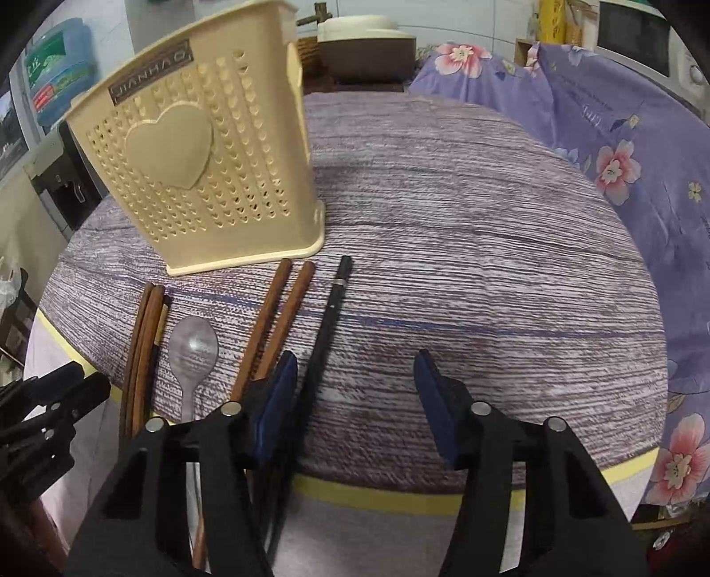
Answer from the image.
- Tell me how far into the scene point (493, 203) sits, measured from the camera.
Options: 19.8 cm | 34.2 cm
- 19.8 cm
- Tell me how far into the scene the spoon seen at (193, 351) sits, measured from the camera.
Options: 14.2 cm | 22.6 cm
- 14.2 cm
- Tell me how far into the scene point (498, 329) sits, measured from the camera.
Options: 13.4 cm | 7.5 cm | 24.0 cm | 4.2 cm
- 13.4 cm
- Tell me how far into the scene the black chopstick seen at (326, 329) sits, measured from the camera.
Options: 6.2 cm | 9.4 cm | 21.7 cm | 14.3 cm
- 14.3 cm
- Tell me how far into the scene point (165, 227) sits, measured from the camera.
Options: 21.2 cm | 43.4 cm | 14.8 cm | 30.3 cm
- 14.8 cm
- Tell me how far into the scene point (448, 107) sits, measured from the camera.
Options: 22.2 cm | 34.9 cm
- 34.9 cm
